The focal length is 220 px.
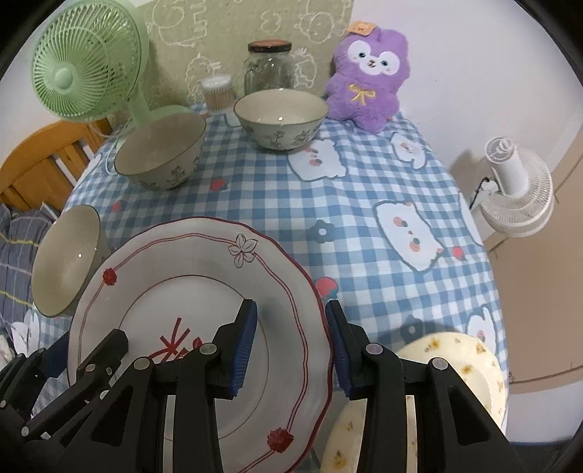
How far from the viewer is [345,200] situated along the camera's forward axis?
0.264m

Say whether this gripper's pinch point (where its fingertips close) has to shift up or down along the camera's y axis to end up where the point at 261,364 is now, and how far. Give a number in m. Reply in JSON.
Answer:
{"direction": "down", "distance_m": 0.029}

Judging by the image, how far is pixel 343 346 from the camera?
0.081 metres

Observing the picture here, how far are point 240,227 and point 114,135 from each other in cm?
49.4

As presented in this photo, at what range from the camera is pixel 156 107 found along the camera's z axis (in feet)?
1.202

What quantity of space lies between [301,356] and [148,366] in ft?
0.232

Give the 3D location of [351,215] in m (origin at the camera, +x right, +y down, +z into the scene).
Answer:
(0.071, -0.040, 0.253)

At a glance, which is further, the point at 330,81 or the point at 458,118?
the point at 458,118

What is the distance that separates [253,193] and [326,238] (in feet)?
0.342

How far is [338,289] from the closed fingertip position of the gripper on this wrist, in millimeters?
95

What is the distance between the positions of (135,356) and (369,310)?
0.204 meters

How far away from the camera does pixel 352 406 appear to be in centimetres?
12.7

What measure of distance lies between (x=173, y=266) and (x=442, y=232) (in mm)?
311

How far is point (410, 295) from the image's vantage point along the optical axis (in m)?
0.210

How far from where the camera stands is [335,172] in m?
0.288

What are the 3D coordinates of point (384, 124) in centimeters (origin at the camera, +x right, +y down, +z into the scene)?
(17.3, -22.9, 33.8)

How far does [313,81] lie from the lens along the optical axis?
366mm

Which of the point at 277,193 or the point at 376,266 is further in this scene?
the point at 277,193

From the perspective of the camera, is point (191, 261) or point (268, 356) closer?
point (268, 356)

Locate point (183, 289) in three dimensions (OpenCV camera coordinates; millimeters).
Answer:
(-73, 27, 141)

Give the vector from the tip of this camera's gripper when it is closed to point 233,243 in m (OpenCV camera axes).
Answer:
(-0.036, -0.041, 0.007)

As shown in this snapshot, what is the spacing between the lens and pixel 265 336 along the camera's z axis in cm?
12.3

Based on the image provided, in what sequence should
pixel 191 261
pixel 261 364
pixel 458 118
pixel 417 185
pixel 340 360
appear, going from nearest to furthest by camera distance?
pixel 340 360 → pixel 261 364 → pixel 191 261 → pixel 417 185 → pixel 458 118

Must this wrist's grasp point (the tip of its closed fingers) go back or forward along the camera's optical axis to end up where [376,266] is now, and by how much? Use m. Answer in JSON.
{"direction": "forward", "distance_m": 0.095}

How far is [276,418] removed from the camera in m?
0.089

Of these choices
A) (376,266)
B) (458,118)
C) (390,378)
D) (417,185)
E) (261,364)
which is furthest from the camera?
(458,118)

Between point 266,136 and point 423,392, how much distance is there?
0.279 meters
